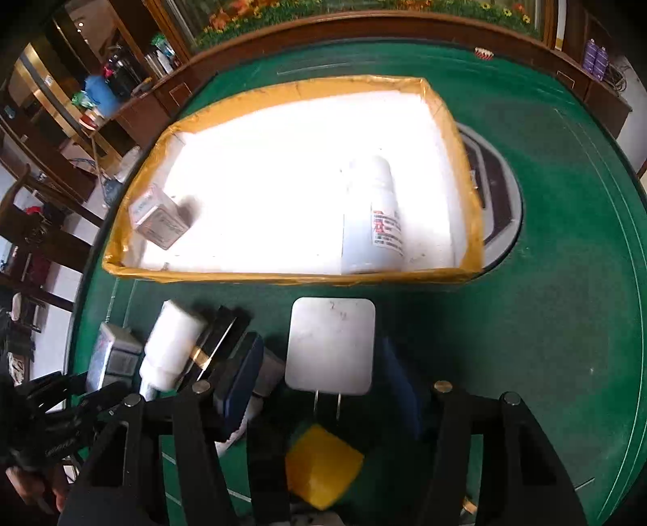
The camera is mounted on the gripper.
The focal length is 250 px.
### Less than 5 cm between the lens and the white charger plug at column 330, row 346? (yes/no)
No.

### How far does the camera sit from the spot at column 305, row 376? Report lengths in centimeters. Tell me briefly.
Around 11.9 cm.

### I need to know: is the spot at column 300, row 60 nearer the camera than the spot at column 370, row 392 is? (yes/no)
No.

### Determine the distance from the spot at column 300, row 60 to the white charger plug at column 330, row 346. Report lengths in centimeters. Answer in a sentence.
The distance is about 48.3 cm.

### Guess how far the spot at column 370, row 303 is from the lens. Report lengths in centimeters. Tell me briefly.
12.6 cm.

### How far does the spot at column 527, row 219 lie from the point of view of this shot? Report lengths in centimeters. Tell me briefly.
14.3 cm from the camera.

